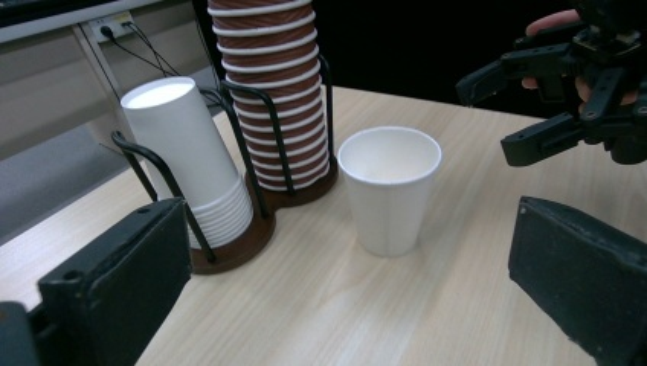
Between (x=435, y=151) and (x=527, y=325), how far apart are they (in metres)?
0.14

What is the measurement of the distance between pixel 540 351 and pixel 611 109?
0.512ft

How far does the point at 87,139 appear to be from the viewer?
1952 mm

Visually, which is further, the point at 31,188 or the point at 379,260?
the point at 31,188

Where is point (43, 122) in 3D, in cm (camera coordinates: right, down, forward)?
(-107.8, -23.4, 126.4)

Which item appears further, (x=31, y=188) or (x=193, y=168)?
(x=31, y=188)

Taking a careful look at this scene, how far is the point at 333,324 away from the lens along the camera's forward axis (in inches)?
9.52

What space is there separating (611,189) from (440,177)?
156 millimetres

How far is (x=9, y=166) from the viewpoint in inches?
70.28

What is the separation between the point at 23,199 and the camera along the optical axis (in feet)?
5.05

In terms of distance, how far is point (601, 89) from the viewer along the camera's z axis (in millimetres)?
198

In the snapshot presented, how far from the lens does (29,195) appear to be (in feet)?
5.11

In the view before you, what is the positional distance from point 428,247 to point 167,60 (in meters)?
1.66

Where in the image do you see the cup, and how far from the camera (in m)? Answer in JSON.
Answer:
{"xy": [389, 186], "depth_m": 0.222}

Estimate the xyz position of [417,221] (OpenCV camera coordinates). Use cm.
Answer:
(7.4, 3.0, 26.3)

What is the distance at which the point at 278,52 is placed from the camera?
26.4 centimetres

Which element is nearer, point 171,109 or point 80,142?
point 171,109

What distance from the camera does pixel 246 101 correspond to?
290 mm
